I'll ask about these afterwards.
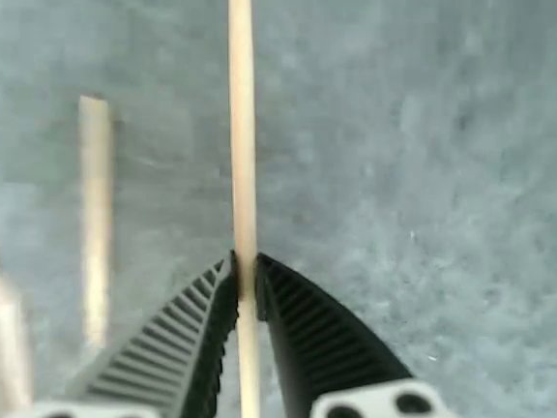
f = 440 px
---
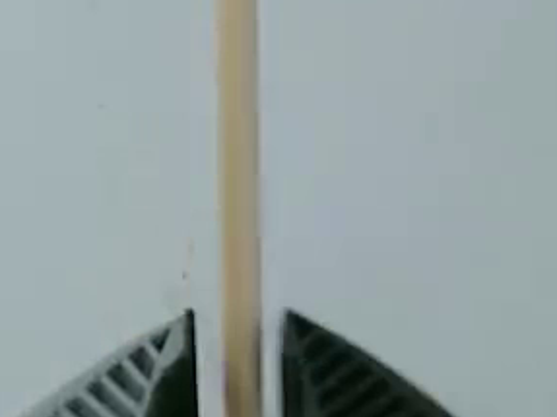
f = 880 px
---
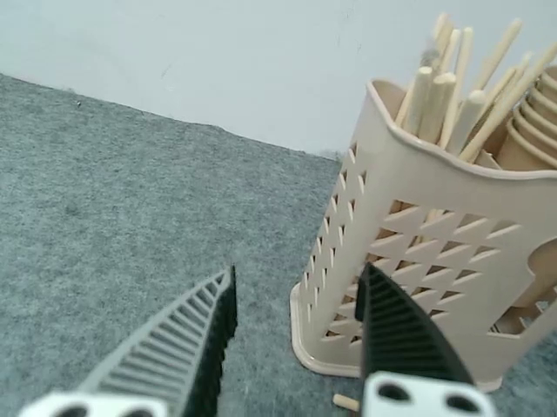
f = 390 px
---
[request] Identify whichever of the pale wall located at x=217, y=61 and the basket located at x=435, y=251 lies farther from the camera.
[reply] the pale wall
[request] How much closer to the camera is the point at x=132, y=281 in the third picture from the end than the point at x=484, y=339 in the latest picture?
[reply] 51 mm
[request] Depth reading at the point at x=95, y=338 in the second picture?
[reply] ~351 mm
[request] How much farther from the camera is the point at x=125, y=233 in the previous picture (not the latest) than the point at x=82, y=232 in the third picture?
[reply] 56 mm
